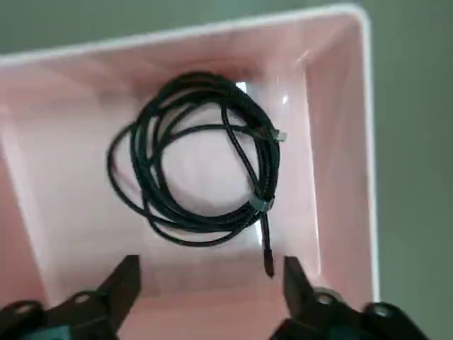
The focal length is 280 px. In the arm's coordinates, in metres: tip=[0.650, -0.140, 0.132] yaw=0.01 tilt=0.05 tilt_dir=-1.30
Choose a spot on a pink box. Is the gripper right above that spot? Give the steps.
Pink box: pixel (301, 63)
Spot straight below the gripper: (219, 202)
Error right in the image ≈ 0.073 m
Error up in the image ≈ 0.130 m
Image right, in the arm's axes = (cos(yaw), sin(yaw)) = (cos(0.01), sin(0.01)) = (1.000, 0.010)
Image up, in the arm's axes = (-sin(yaw), cos(yaw)) = (-0.010, 1.000)
Move = error right · image right + error up · image up = 0.073 · (1.000, 0.010) + 0.130 · (-0.010, 1.000) = (0.072, 0.131) m
Goal = tip + move = (0.650, -0.140) + (0.072, 0.131) = (0.722, -0.009) m
Length of the move = √(0.072² + 0.131²) = 0.149 m
Lined up (within 0.02 m)? 0.149 ≥ 0.02, so no
